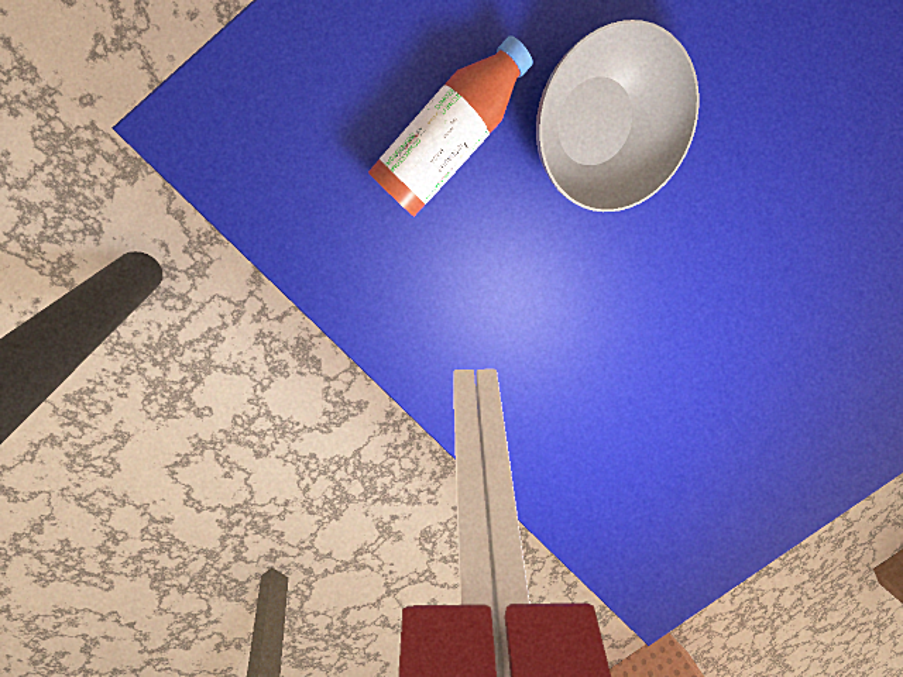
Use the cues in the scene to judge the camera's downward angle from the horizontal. Approximately 62°
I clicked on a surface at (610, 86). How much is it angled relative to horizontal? Approximately 1°
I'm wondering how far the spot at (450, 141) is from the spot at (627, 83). Approximately 198 mm
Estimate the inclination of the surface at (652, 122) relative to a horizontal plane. Approximately 39°
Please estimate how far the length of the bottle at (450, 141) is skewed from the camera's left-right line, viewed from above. Approximately 45°
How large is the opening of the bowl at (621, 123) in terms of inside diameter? Approximately 152 mm
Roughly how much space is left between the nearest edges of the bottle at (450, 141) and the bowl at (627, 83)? Approximately 18 mm
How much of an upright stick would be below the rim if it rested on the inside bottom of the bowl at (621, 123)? Approximately 47 mm
